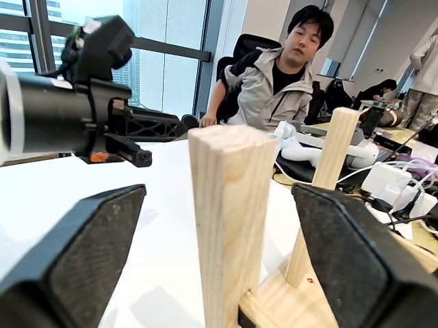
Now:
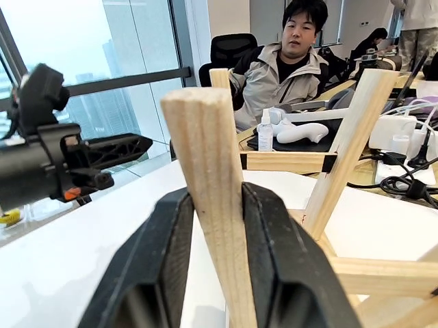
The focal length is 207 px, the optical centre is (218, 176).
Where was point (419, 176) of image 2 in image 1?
[400, 229]
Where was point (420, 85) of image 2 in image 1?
[416, 146]
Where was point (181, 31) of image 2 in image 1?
[213, 15]
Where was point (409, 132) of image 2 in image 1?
[402, 186]
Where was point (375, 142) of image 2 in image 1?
[368, 185]
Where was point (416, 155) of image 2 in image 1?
[402, 209]
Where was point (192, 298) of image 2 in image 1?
[174, 286]
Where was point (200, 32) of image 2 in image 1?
[232, 23]
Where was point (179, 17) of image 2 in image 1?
[216, 0]
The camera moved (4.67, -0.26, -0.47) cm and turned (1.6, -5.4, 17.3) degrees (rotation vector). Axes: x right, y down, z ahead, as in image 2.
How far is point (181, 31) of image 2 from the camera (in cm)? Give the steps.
Match in image 1: (213, 15)
Lens distortion: small
Corrected for the turn = (213, 15) rotated by (-1.6, 5.4, -17.3) degrees = (187, 31)
Disparity in x = 187 - 181 = 6 px, too small to triangulate
Estimated depth: about 157.5 cm
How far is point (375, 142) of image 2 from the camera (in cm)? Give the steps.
Match in image 1: (368, 185)
Lens distortion: small
Corrected for the turn = (368, 185) rotated by (-1.6, 5.4, -17.3) degrees = (396, 140)
Disparity in x = 396 - 375 = 21 px
Pixels from centre = 396 - 218 = 178 px
Depth = (focal length * move right - pixels from centre * move ahead) / disparity = (207 * 4.67 - 178 * (-0.47)) / 21 = (966.69 - (-83.66)) / 21 = 1050.35 / 21 = 50.0 cm
